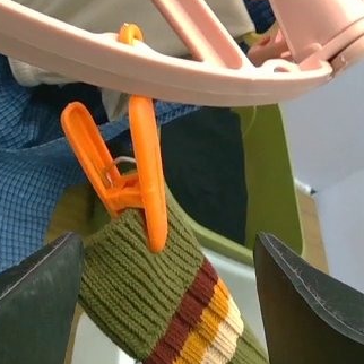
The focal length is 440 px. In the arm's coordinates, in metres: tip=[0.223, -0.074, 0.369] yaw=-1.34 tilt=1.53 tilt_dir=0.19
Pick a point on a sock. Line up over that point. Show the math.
Sock: at (161, 297)
Spot straight below the gripper: (148, 255)
Error right in the picture: about 0.011 m
Error up in the picture: about -0.011 m
Picture right, in the arm's axes = (cos(yaw), sin(yaw)) = (cos(-1.34), sin(-1.34)) = (0.229, -0.973)
Picture up, in the arm's axes = (-sin(yaw), cos(yaw)) = (0.973, 0.229)
Move = error right * picture right + error up * picture up = 0.011 * (0.229, -0.973) + (-0.011) * (0.973, 0.229) = (-0.008, -0.013) m
New position = tip + move = (0.223, -0.074) + (-0.008, -0.013) = (0.215, -0.087) m
Distance to move = sqrt((-0.008)^2 + (-0.013)^2) = 0.015 m
Lined up before the move (within 0.02 m)? 0.015 < 0.02, so yes
